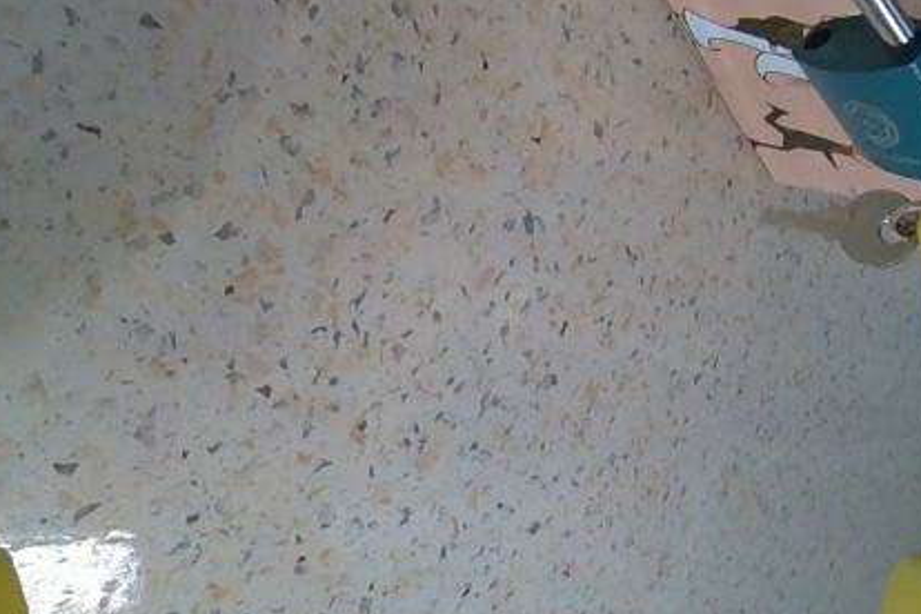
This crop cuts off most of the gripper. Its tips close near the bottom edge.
**Move the end effector until it points at the padlock at (897,105) — how far in each direction, sideways and vertical? Tell me briefly.**
Jog 6.3 cm right and 3.9 cm up.

**how far ahead of the gripper tips is the padlock at (897,105) along its axis
Tell me briefly.**
Around 5.4 cm to go.

